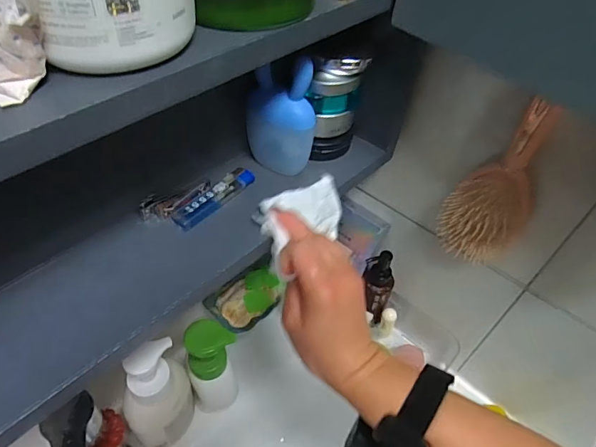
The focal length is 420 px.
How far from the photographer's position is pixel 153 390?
436 mm

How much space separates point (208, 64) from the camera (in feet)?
0.750

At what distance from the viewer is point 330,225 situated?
1.274 ft

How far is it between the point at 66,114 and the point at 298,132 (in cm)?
22.6

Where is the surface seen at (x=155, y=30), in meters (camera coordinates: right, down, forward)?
(-0.069, -0.094, 0.197)

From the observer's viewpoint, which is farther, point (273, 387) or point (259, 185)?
point (273, 387)

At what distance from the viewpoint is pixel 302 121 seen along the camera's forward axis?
370mm

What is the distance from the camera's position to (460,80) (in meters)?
0.419

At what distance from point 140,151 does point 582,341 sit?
48.2 cm

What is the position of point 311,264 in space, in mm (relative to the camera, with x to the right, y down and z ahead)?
(10, 31, 316)

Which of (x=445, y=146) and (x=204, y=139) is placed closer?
(x=204, y=139)

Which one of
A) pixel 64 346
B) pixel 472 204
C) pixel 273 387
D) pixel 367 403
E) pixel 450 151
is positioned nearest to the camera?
pixel 64 346

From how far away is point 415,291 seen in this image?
0.621 m

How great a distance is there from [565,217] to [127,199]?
1.319 feet

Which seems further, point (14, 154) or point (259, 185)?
point (259, 185)

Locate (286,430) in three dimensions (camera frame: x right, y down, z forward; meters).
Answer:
(-0.018, 0.308, 0.624)

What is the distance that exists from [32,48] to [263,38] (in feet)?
0.409

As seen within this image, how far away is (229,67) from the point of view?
24.1 cm

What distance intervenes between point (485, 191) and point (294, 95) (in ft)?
0.657

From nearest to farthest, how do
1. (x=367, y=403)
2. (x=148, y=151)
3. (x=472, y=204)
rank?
(x=367, y=403) < (x=148, y=151) < (x=472, y=204)

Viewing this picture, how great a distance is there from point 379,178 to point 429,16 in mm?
190

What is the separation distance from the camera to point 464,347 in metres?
0.572

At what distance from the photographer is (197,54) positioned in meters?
0.227
